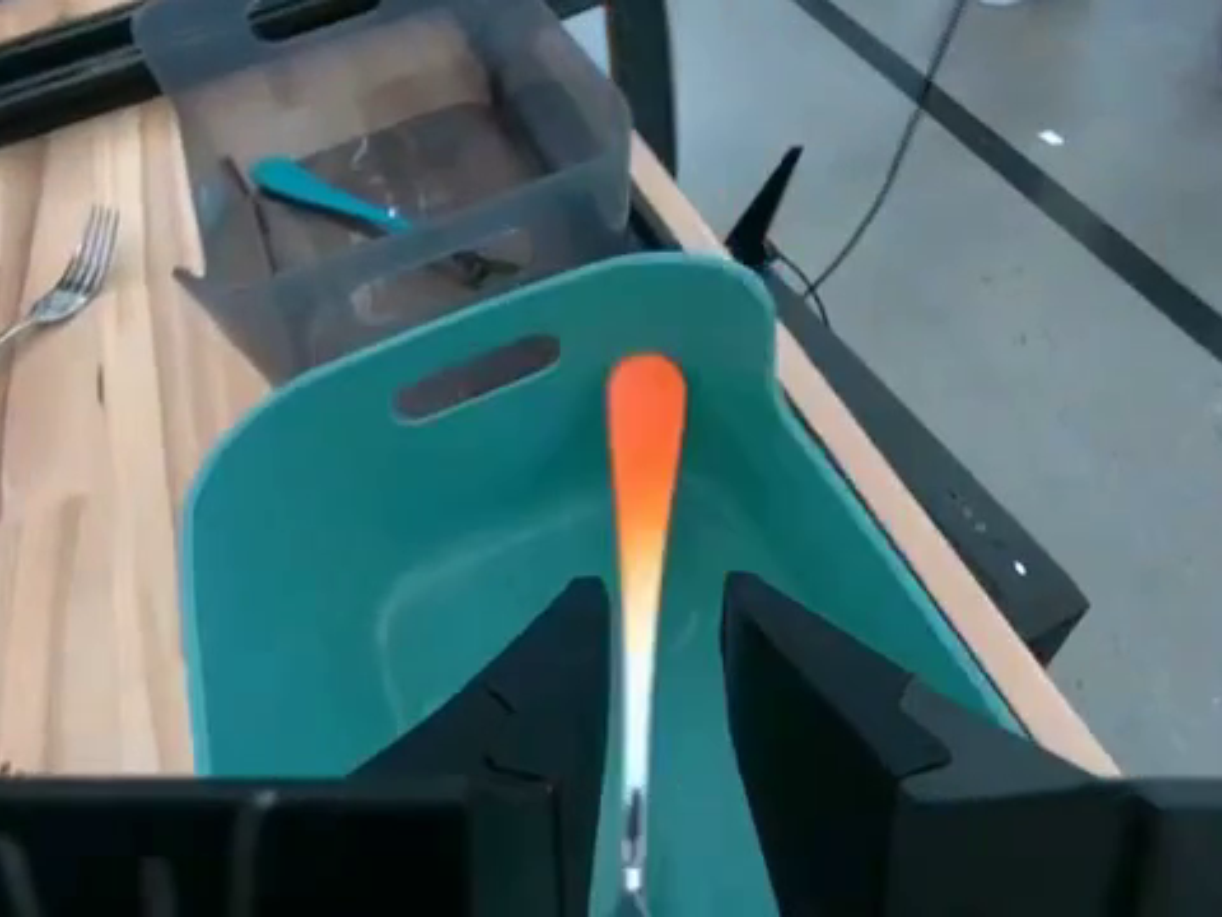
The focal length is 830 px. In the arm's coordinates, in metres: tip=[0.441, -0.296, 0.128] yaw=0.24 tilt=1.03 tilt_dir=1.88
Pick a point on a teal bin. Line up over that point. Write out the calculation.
Teal bin: at (383, 520)
Where the gripper would land: (696, 834)
Gap right in the image ≈ -0.082 m
Gap up in the image ≈ 0.077 m
Image right, in the arm's axes = (cos(yaw), sin(yaw)) = (cos(0.24), sin(0.24)) = (0.971, 0.238)
Image up, in the arm's axes = (-sin(yaw), cos(yaw)) = (-0.238, 0.971)
Move = gap right * image right + gap up * image up = -0.082 * (0.971, 0.238) + 0.077 * (-0.238, 0.971) = (-0.098, 0.055) m
New position = tip + move = (0.441, -0.296) + (-0.098, 0.055) = (0.343, -0.241) m
Distance to move = sqrt((-0.098)^2 + 0.055^2) = 0.112 m
Lined up before moving (within 0.02 m)? 0.112 >= 0.02, so no
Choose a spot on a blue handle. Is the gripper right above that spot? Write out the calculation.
Blue handle: at (281, 177)
Where the gripper would land: (696, 834)
Gap right in the image ≈ -0.164 m
Gap up in the image ≈ 0.273 m
Image right, in the arm's axes = (cos(yaw), sin(yaw)) = (cos(0.24), sin(0.24)) = (0.971, 0.238)
Image up, in the arm's axes = (-sin(yaw), cos(yaw)) = (-0.238, 0.971)
Move = gap right * image right + gap up * image up = -0.164 * (0.971, 0.238) + 0.273 * (-0.238, 0.971) = (-0.224, 0.226) m
New position = tip + move = (0.441, -0.296) + (-0.224, 0.226) = (0.217, -0.070) m
Distance to move = sqrt((-0.224)^2 + 0.226^2) = 0.318 m
Lined up (within 0.02 m)? 0.318 >= 0.02, so no
